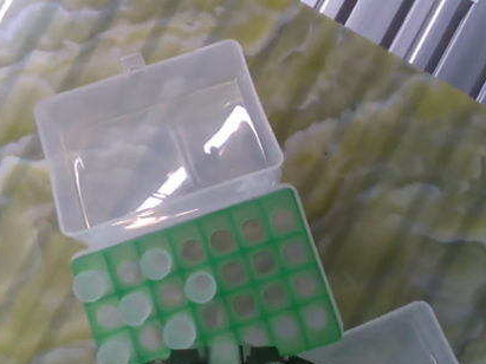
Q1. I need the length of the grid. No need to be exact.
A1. approx. 118 millimetres

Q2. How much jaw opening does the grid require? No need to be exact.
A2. approx. 65 millimetres

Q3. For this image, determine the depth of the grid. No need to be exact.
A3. approx. 269 millimetres

